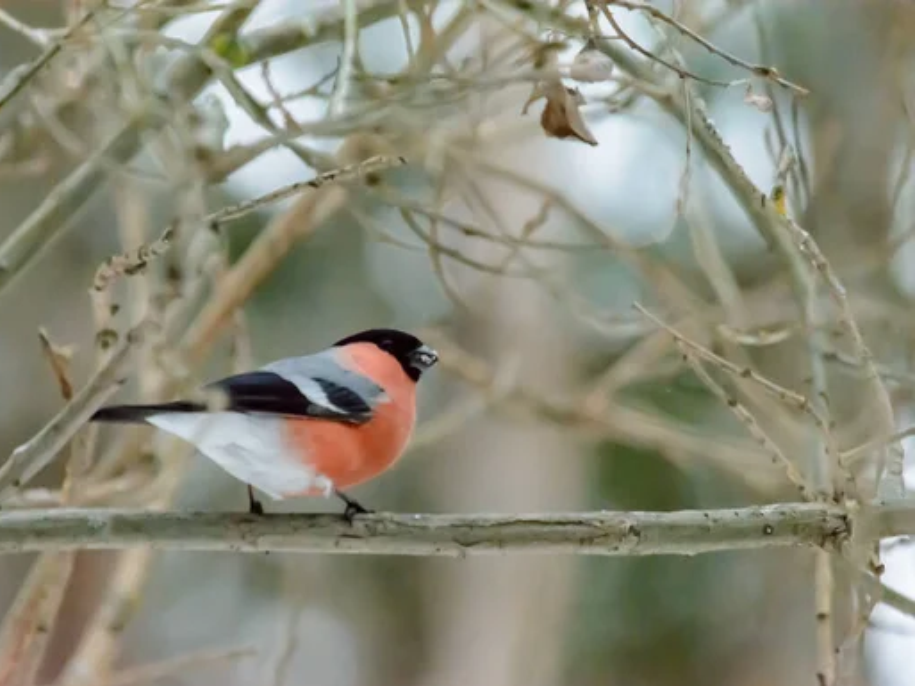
Query: So how far away from us is the perched bird located at (305, 416) in this picture?
Result: 89.2 cm.
Query: Depth reading at the spot at pixel (65, 522)?
Result: 81.1 cm.
Query: I'd like the distance from the camera to the spot at pixel (682, 531).
Result: 84.4 cm.
